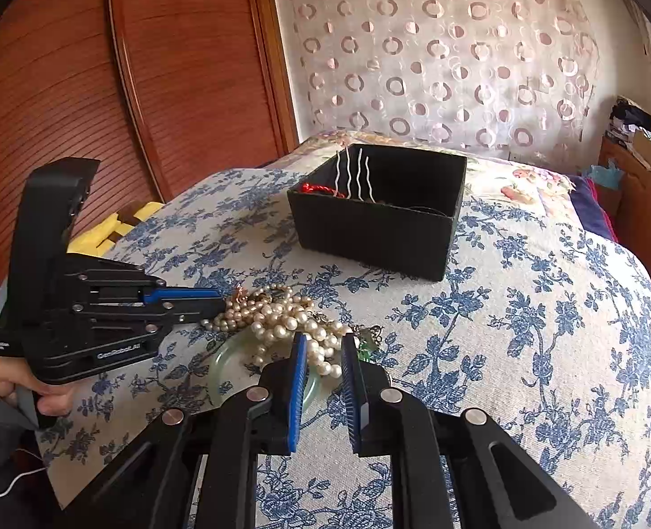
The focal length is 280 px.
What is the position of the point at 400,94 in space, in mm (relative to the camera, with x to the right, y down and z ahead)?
(545, -1238, 1670)

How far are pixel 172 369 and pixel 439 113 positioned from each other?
2.083 m

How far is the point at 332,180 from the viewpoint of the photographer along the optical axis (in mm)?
261

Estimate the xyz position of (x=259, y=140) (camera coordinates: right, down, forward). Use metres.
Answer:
(-0.310, -0.595, 1.197)

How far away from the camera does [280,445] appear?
61 millimetres

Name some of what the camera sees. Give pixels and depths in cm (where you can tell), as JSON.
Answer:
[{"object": "bangle", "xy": [231, 361]}, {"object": "circle-patterned curtain", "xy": [450, 53], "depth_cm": 129.6}, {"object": "wooden sliding door", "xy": [145, 83], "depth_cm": 61.3}, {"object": "green pendant", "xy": [365, 348], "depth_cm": 16.1}, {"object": "black open box", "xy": [379, 205], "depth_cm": 17.6}]

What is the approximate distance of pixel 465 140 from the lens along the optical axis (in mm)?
1665

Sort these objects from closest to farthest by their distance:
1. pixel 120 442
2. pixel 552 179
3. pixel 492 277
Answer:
pixel 120 442
pixel 492 277
pixel 552 179

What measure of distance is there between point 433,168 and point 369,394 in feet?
0.782

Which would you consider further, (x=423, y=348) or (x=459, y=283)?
(x=459, y=283)

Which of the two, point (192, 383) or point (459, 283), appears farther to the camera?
point (459, 283)

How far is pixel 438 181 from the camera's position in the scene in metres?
0.250

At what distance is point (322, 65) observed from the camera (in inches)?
69.13

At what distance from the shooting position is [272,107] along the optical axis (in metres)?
1.205

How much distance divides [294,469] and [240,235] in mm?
227

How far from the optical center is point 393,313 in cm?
17.9

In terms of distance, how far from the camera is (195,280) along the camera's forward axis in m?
0.234

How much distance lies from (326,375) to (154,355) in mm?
100
